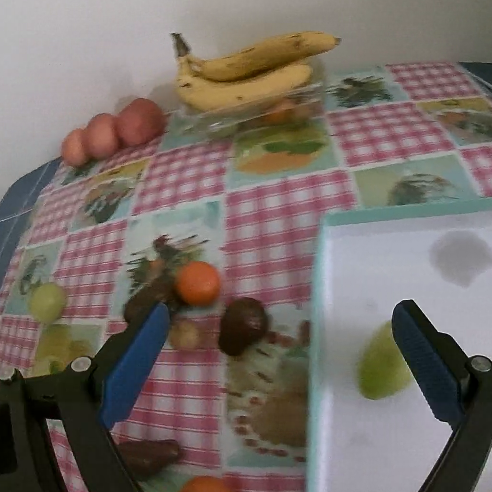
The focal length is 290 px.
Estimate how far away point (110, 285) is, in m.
0.26
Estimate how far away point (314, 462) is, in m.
0.12
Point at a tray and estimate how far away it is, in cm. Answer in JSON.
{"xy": [371, 451], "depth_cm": 13.3}
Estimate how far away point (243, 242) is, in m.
0.26
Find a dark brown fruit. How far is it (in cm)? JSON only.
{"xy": [244, 319], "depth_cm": 18.3}
